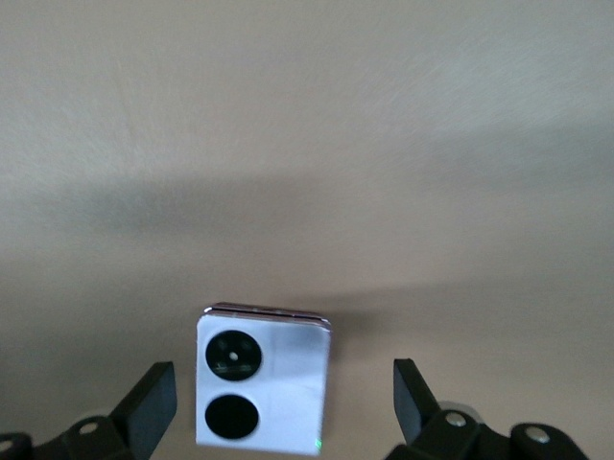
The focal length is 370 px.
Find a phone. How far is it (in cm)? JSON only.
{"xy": [261, 355], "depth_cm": 20.5}
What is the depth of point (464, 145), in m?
0.194
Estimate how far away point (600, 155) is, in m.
0.192
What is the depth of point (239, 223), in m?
0.207
